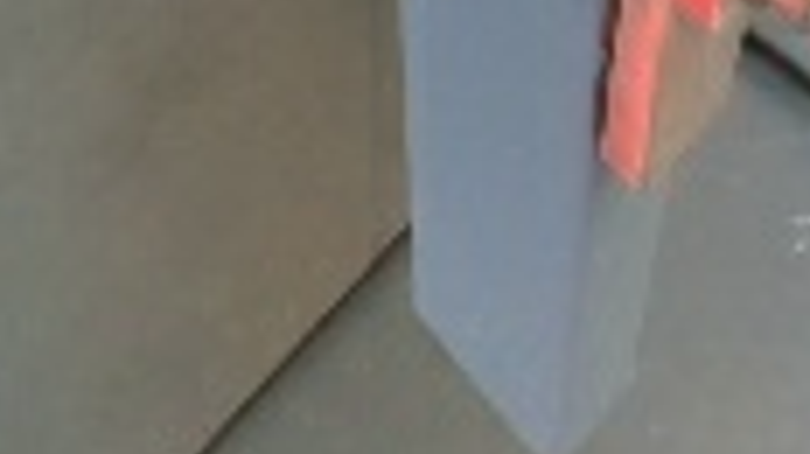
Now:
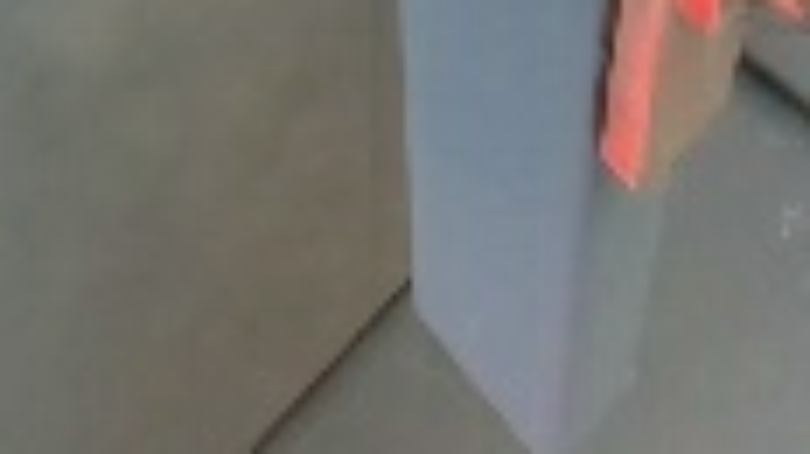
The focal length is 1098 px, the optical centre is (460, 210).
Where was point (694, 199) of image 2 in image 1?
[685, 206]
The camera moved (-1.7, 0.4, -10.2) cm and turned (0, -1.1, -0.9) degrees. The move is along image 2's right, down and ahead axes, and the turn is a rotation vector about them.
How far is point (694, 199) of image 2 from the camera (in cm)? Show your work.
Match in image 1: (685, 206)
Lens distortion: small
Without the rotation = (685, 206) rotated by (0, 1.1, 0.9) degrees = (707, 210)
Parallax in x = 707 − 694 = 13 px
Pixels from centre = 707 − 460 = 247 px
Depth = (focal length × move right − pixels from centre × move ahead) / parallax = (1098 × (-1.7) − 247 × (-10.2)) / 13 = (-1866.6 − (-2519.4)) / 13 = 652.8 / 13 = 50.2 cm
